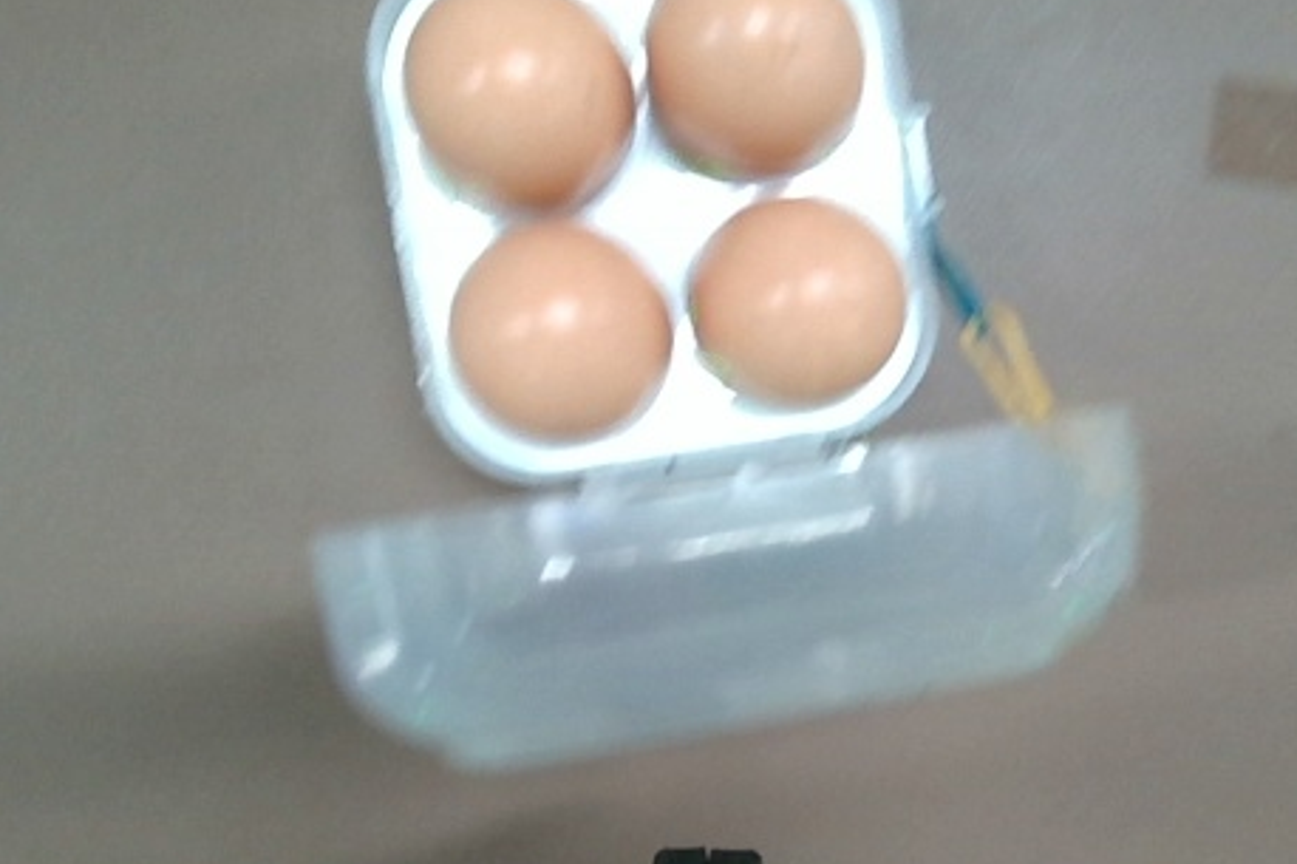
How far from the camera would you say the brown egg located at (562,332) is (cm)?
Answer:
18.7
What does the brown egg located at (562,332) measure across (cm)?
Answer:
3.8
